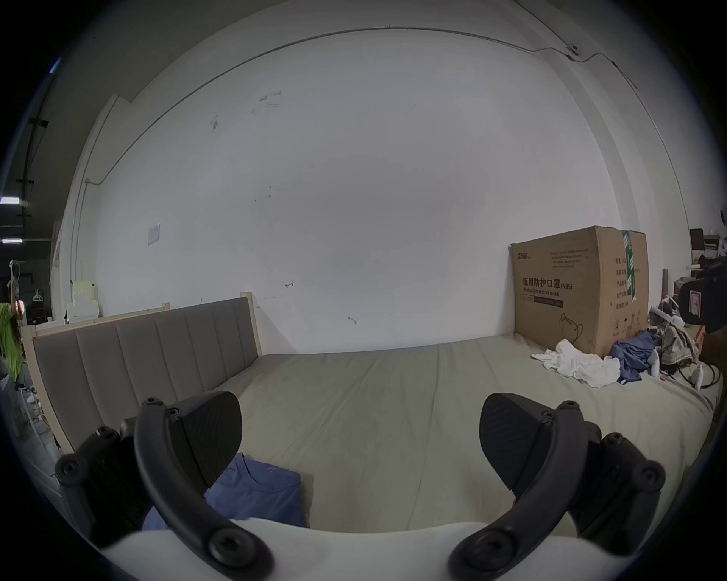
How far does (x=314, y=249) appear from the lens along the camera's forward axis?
1124mm

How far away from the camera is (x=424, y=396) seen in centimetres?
59.4

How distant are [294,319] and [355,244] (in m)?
0.535

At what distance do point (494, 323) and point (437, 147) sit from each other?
1053 mm

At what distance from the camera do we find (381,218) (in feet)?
3.529

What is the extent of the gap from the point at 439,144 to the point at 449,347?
1.123m

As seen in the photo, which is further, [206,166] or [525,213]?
[206,166]

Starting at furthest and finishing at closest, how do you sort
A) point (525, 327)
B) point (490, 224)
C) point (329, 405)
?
point (490, 224) > point (525, 327) > point (329, 405)

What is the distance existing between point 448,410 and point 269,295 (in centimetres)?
106.6

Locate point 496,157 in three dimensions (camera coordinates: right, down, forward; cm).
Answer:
(79.9, -81.1, 97.0)

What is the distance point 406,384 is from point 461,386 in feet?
0.606

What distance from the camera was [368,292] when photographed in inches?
43.77

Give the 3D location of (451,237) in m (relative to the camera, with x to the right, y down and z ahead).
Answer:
(0.461, -0.285, 1.047)

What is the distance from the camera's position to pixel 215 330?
0.815m

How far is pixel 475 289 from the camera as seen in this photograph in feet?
3.466

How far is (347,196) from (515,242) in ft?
3.220

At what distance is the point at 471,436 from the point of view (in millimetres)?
376

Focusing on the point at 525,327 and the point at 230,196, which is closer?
the point at 525,327

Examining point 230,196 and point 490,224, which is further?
point 230,196

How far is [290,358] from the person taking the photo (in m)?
1.078

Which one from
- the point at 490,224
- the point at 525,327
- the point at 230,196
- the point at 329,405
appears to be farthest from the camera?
the point at 230,196

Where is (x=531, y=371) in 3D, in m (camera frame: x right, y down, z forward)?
(0.592, 0.282, 0.575)

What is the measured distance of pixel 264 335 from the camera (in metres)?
1.188
